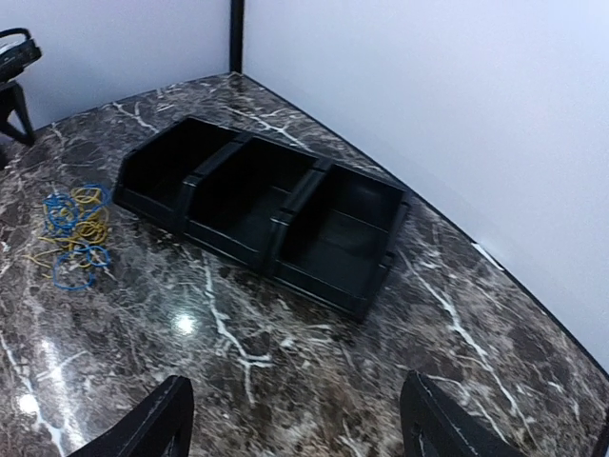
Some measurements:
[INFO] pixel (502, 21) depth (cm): 31.1
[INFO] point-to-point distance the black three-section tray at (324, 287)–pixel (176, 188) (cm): 28.2
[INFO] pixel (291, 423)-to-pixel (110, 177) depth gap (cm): 21.3
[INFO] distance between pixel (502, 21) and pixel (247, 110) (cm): 52.3
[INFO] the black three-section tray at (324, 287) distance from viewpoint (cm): 32.9
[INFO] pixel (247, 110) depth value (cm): 67.1
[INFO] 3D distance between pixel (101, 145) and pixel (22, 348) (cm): 41.5
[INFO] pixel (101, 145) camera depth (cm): 54.4
